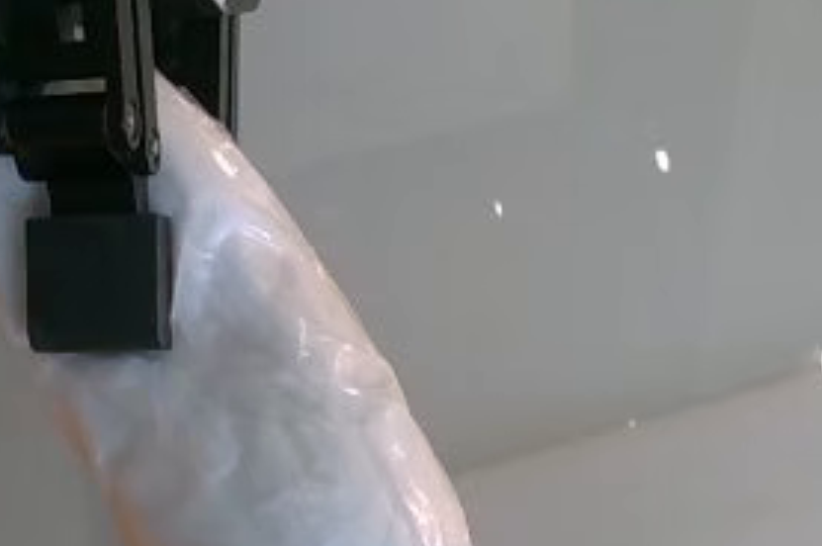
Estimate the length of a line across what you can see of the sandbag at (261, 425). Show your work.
True span ≈ 4.3 cm
Edge pixels: (106, 503), (387, 362)
Span in pixels = √((387 - 106)² + (503 - 362)²) = 314 px
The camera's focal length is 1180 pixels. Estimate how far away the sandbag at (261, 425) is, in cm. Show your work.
Depth = focal length · true span / span in pixels = 1180 · 4.3 / 314 = 16.2 cm
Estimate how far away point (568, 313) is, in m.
0.879
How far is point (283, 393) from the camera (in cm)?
15.3
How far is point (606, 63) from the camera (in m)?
1.104
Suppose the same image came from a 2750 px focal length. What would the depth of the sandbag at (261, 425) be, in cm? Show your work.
Depth = focal length · true span / span in pixels = 2750 · 4.3 / 314 = 37.7 cm
